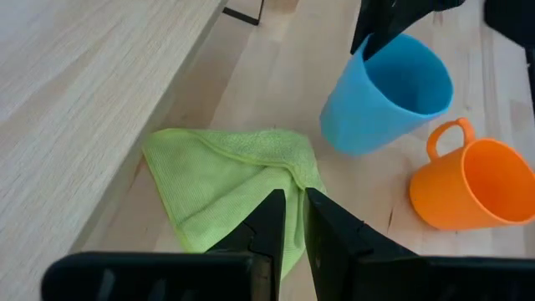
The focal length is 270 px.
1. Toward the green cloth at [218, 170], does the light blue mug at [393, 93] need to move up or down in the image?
Down
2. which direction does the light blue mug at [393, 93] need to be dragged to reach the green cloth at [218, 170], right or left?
Left
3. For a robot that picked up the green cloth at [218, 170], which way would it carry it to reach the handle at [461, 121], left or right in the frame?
Right
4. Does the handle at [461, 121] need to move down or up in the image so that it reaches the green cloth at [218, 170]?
Down
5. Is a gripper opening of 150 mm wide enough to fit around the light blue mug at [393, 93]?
Yes
